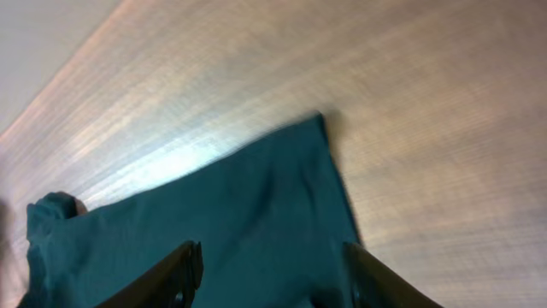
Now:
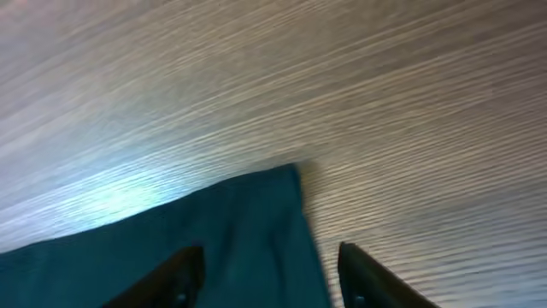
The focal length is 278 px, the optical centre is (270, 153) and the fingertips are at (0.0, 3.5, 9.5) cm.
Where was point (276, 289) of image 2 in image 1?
[309, 216]
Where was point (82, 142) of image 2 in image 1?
[162, 118]
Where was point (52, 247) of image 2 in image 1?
[148, 197]
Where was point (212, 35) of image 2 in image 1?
[252, 18]
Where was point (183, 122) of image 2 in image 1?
[234, 92]
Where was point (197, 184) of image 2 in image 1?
[248, 139]
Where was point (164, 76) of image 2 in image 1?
[217, 57]
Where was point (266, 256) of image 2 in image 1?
[300, 191]
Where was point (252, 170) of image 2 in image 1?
[288, 124]
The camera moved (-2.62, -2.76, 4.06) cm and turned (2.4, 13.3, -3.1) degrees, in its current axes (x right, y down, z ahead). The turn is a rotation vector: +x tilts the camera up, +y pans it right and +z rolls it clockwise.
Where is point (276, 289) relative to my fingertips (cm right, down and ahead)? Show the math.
Same point in image 1: (309, 216)
Lens distortion: small
Without the rotation = (309, 216) rotated by (-2.4, -13.3, 3.1) degrees = (240, 228)
Parallax in y = 228 - 289 = -61 px
Pixels from centre = 228 - 153 = 75 px
Depth = (focal length * move down - pixels from centre * move ahead) / parallax = (278 * (-2.76) - 75 * 4.06) / (-61) = (-767.28 - 304.5) / (-61) = -1071.78 / (-61) = 17.6 cm
Right of the camera = (x - centre x) * depth / focal length = (276 - 270) * 17.6 / 278 = 0.4 cm
Down from the camera = (y - centre y) * depth / focal length = (289 - 153) * 17.6 / 278 = 8.6 cm
From the fingertips = (right, down, depth) - fingertips = (0.4, 8.6, 17.6) - (0.0, 3.5, 9.5) = (0.4, 5.1, 8.1) cm
Between the fingers? no
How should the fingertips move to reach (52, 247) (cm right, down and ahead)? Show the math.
Same point in image 1: (148, 197)
Lens distortion: small
Without the rotation = (148, 197) rotated by (-2.4, -13.3, 3.1) degrees = (56, 207)
Parallax in y = 207 - 247 = -40 px
Pixels from centre = 207 - 153 = 54 px
Depth = (focal length * move down - pixels from centre * move ahead) / parallax = (278 * (-2.76) - 54 * 4.06) / (-40) = (-767.28 - 219.24) / (-40) = -986.52 / (-40) = 24.7 cm
Right of the camera: about -19.7 cm
Down from the camera: about 8.5 cm
From the fingertips = (right, down, depth) - fingertips = (-19.7, 8.5, 24.7) - (0.0, 3.5, 9.5) = (-19.7, 5.0, 15.2) cm
Between the fingers? no
